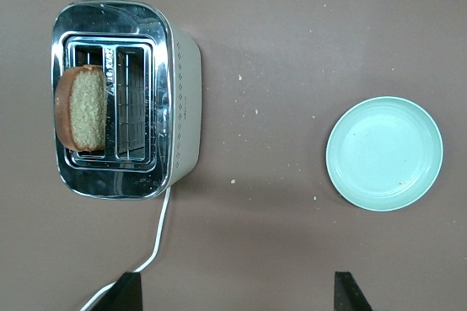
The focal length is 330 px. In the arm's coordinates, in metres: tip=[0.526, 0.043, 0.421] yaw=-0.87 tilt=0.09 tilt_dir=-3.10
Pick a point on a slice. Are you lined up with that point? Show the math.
Slice: at (80, 93)
Going straight down, the gripper lands at: (267, 151)
Error right in the image ~ -0.209 m
Error up in the image ~ 0.103 m
Image right, in the arm's axes = (cos(yaw), sin(yaw)) = (cos(-0.87), sin(-0.87)) = (0.645, -0.764)
Image up, in the arm's axes = (-sin(yaw), cos(yaw)) = (0.764, 0.645)
Move = error right * image right + error up * image up = -0.209 * (0.645, -0.764) + 0.103 * (0.764, 0.645) = (-0.056, 0.226) m
Goal = tip + move = (0.526, 0.043) + (-0.056, 0.226) = (0.470, 0.269) m
Length of the move = sqrt((-0.056)**2 + 0.226**2) = 0.233 m
Lined up (within 0.02 m)? 0.233 >= 0.02, so no
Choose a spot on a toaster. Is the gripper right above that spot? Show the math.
Toaster: at (149, 59)
Going straight down, the gripper lands at: (267, 151)
Error right in the image ~ -0.134 m
Error up in the image ~ 0.141 m
Image right, in the arm's axes = (cos(yaw), sin(yaw)) = (cos(-0.87), sin(-0.87)) = (0.645, -0.764)
Image up, in the arm's axes = (-sin(yaw), cos(yaw)) = (0.764, 0.645)
Move = error right * image right + error up * image up = -0.134 * (0.645, -0.764) + 0.141 * (0.764, 0.645) = (0.021, 0.193) m
Goal = tip + move = (0.526, 0.043) + (0.021, 0.193) = (0.547, 0.236) m
Length of the move = sqrt(0.021**2 + 0.193**2) = 0.194 m
Lined up (within 0.02 m)? 0.194 >= 0.02, so no
